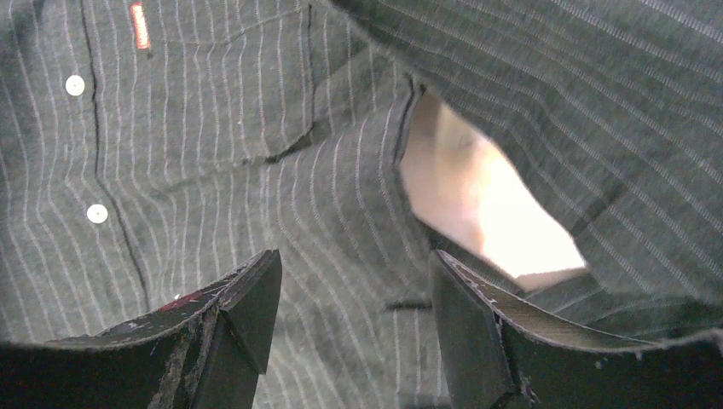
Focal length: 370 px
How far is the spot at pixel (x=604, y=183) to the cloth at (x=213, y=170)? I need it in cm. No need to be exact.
About 20 centimeters.

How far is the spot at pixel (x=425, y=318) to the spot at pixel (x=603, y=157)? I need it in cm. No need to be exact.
About 11 centimeters.

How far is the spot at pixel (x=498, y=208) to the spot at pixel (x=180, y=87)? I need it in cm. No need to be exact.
About 20 centimeters.

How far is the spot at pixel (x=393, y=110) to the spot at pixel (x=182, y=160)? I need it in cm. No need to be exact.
About 14 centimeters.

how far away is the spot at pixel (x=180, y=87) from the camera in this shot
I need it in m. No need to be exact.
It's about 0.23 meters away.

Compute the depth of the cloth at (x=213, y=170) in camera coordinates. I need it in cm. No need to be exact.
Somewhere near 23 centimeters.

